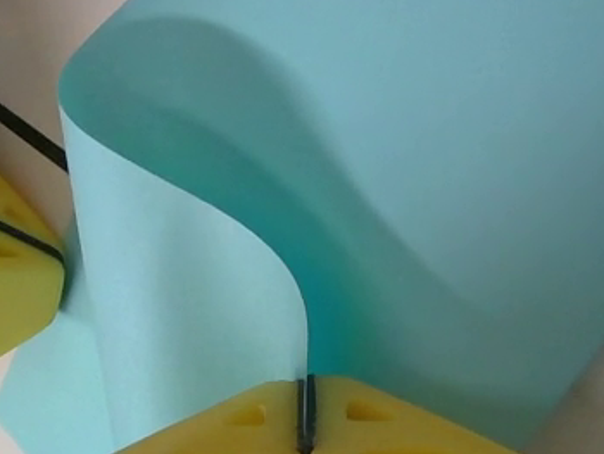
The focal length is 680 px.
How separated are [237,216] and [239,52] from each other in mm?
27

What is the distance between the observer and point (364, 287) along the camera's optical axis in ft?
0.327

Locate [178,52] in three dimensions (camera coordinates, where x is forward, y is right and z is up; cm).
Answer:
(11.8, -2.2, 3.1)

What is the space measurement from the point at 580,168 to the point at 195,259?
56mm

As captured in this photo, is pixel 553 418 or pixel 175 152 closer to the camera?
pixel 553 418

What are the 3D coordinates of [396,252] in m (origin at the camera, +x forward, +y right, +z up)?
(0.097, 0.013, -0.003)

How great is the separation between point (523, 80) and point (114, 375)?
0.080 metres

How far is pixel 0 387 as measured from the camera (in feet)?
0.530

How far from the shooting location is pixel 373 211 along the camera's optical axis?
98 mm

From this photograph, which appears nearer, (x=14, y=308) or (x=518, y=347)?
(x=518, y=347)

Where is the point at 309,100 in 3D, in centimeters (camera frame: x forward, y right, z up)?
(10.2, 0.1, 1.9)

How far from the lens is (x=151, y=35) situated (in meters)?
0.123

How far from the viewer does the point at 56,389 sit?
151 mm

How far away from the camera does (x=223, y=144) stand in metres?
0.112

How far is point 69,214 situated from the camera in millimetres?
144

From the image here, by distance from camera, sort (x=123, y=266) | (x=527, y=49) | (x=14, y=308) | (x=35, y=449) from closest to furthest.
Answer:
1. (x=527, y=49)
2. (x=123, y=266)
3. (x=14, y=308)
4. (x=35, y=449)

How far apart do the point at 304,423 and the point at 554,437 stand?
0.037 meters

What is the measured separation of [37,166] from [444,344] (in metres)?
0.096

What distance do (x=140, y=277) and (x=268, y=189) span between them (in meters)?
0.025

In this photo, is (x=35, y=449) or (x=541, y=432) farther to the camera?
(x=35, y=449)

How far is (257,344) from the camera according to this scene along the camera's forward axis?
10.2 cm

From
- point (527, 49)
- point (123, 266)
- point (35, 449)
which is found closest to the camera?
point (527, 49)

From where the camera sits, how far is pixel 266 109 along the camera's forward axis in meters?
0.106
